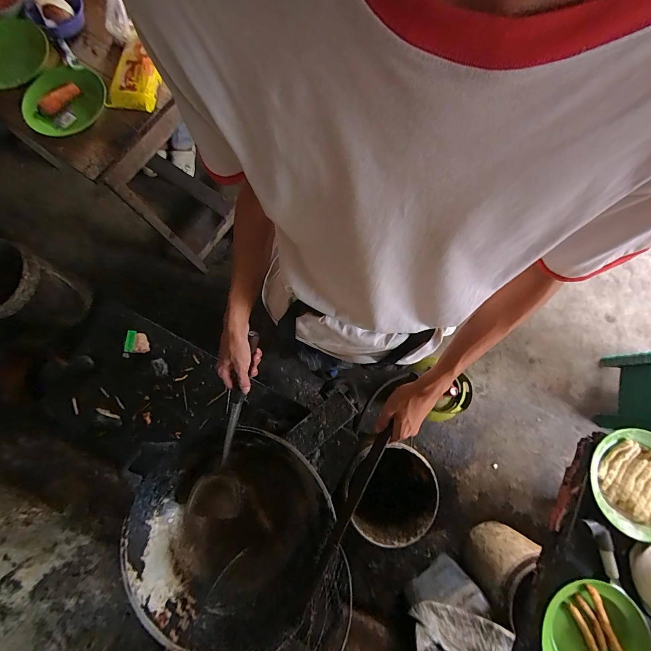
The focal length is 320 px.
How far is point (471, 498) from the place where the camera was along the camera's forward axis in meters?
1.428

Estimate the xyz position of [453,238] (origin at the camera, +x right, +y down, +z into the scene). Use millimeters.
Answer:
(109, -74, 271)

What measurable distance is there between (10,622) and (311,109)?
1078mm

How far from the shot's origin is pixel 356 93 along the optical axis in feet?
0.624

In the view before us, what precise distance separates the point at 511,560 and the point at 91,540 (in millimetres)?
1357

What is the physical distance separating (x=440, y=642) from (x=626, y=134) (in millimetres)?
1343

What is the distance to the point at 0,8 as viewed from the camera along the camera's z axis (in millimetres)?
853

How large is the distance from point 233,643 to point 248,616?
0.143 ft

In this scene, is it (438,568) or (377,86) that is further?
(438,568)

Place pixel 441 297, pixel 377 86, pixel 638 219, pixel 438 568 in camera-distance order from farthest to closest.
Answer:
pixel 438 568
pixel 441 297
pixel 638 219
pixel 377 86

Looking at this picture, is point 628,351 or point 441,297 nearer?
point 441,297

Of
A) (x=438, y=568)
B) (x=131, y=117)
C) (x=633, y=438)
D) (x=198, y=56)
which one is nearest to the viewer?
(x=198, y=56)

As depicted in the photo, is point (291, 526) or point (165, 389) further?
point (165, 389)

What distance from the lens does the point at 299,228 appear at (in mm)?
343

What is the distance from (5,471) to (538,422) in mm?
2101

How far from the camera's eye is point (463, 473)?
1.425 metres

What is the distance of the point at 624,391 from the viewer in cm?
140.1

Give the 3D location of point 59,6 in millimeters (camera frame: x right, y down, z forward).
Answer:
(-710, -852, 847)

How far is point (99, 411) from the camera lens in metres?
0.937

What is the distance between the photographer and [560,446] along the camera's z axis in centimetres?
146.1

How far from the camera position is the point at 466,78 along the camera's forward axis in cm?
16.5

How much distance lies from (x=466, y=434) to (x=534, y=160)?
1487mm

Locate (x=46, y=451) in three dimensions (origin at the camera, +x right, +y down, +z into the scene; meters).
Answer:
(-1.066, 0.483, 1.209)
